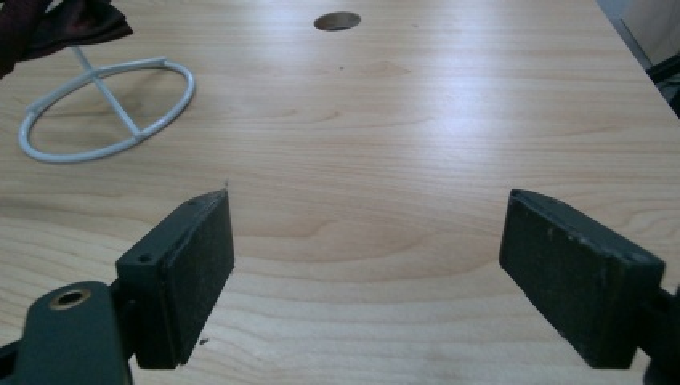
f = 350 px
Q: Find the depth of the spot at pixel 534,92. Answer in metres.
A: 0.249 m
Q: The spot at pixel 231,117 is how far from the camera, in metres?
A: 0.261 m
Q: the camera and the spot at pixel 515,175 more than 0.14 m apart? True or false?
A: true
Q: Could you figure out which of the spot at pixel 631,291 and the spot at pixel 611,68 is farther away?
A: the spot at pixel 611,68
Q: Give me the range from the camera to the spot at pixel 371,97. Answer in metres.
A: 0.262 m
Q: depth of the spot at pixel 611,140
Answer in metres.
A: 0.210 m
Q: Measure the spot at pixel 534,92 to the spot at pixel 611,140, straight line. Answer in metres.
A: 0.062 m
